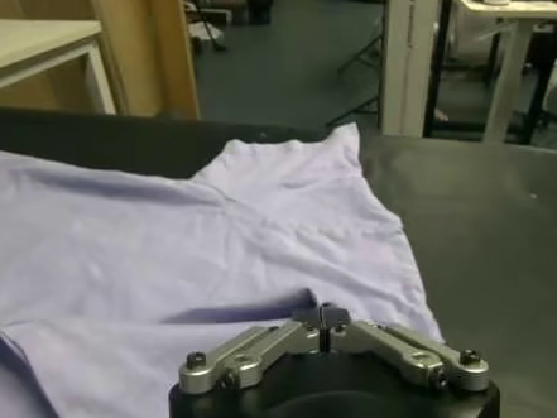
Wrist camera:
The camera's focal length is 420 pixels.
[request] What is the depth value of point (221, 313)?
[reply] 0.28 m
[request] From point (196, 6), how far is point (236, 9)?
[reply] 0.69 m
[request] Quick one: depth of point (236, 9)?
[reply] 4.79 m
